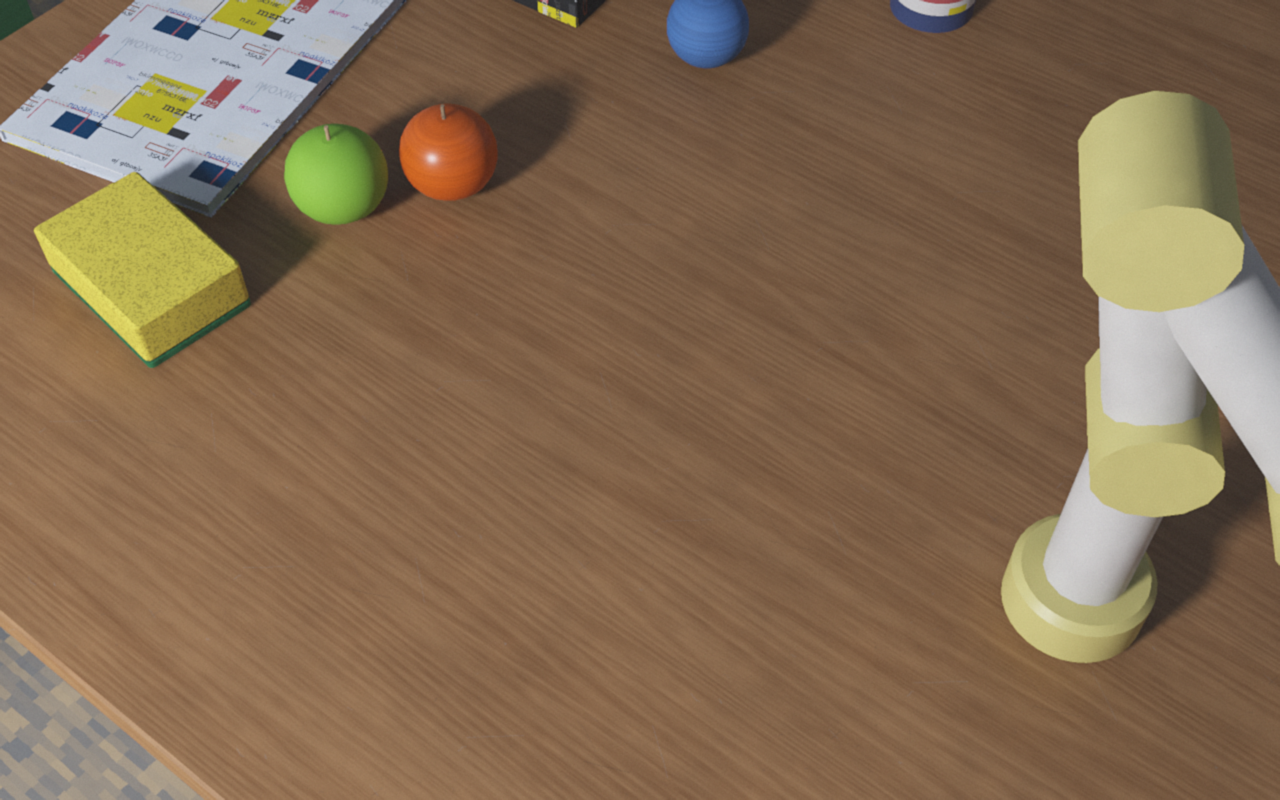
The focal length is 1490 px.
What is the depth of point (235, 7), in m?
1.061
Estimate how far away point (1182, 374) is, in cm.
59.7
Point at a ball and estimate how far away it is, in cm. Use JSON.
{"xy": [707, 31], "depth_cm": 99.5}
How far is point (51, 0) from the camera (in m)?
2.432
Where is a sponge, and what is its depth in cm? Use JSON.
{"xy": [144, 268], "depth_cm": 87.1}
